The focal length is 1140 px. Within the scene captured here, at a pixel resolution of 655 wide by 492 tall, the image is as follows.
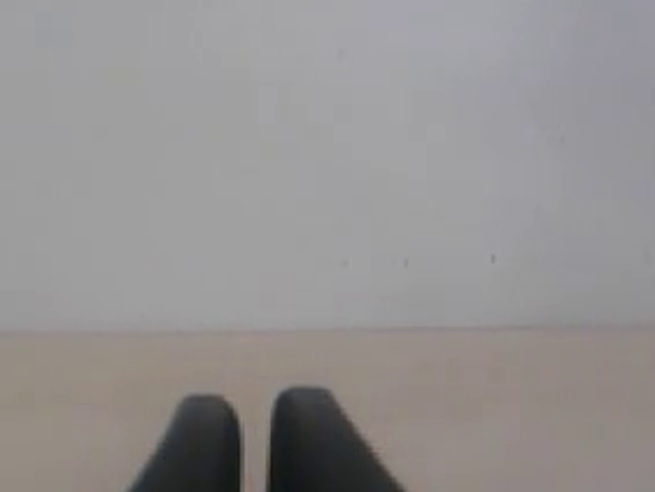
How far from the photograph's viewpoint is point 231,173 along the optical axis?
677 mm

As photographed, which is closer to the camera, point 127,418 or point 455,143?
point 127,418

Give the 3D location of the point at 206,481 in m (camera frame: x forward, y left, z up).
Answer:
(0.094, 0.010, -0.019)

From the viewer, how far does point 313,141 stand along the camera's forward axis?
67.2 centimetres

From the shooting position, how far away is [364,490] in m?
0.094

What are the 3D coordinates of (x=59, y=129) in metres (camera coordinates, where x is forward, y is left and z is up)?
(0.661, 0.157, 0.068)

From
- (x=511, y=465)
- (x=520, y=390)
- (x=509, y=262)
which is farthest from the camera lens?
(x=509, y=262)

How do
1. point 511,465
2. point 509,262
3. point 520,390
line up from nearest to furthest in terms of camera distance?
1. point 511,465
2. point 520,390
3. point 509,262

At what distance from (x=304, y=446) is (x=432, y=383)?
56.0cm

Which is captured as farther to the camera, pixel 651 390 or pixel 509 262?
pixel 509 262

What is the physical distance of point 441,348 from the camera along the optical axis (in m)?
0.699

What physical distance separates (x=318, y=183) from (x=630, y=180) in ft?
0.604

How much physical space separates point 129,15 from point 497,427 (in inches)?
11.93

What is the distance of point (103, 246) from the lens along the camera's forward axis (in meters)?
0.690

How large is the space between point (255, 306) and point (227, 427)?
23.89 inches

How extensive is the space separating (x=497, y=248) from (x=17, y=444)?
30.5 centimetres

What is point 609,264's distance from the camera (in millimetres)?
711

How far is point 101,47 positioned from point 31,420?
0.212 metres

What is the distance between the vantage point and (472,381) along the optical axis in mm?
659

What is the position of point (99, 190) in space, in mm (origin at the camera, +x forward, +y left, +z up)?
(676, 136, 33)

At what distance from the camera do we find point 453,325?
28.41 inches

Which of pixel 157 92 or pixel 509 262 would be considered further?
pixel 509 262

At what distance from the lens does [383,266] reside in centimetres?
70.5
